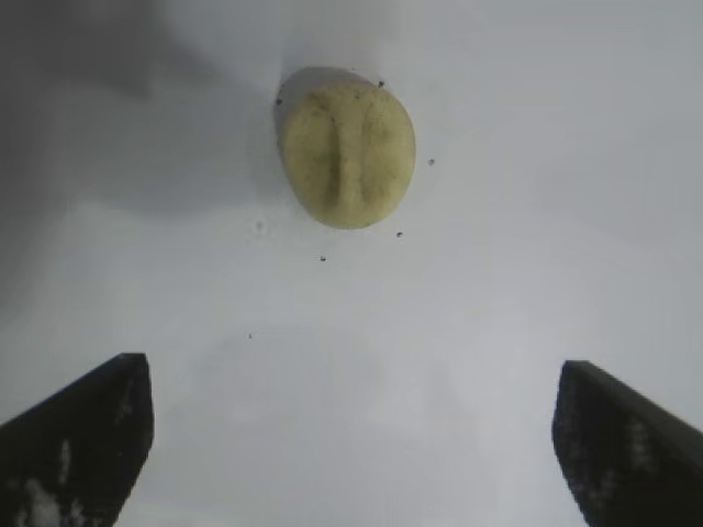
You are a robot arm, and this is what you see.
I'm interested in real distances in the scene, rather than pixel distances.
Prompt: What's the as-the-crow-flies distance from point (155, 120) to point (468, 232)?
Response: 156mm

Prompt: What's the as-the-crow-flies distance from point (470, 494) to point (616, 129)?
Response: 189mm

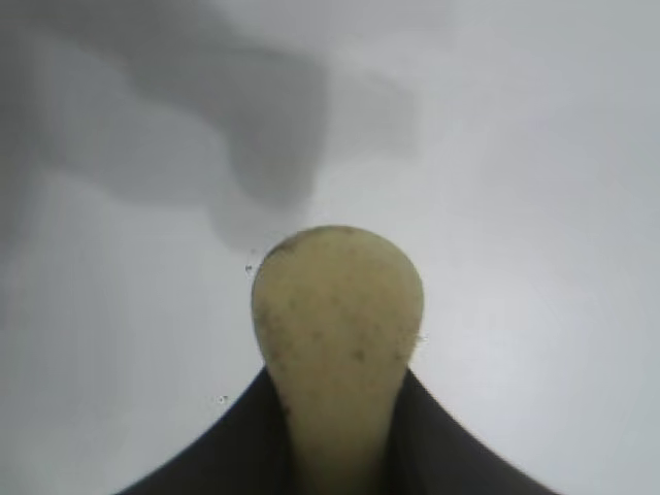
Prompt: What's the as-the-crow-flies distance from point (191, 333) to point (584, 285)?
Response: 167mm

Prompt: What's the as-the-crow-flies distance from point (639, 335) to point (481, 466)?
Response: 194mm

